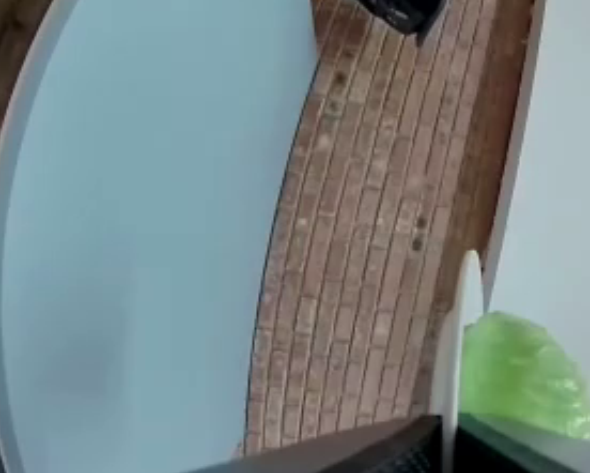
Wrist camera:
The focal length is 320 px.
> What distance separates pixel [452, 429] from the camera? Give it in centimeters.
8.2cm from the camera.
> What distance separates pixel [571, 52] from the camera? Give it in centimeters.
71.4cm from the camera.
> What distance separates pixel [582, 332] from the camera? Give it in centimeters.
69.6cm from the camera.
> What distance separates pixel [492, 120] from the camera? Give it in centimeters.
88.3cm from the camera.
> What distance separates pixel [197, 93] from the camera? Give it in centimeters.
43.2cm from the camera.
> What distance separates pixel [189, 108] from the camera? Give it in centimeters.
42.6cm from the camera.
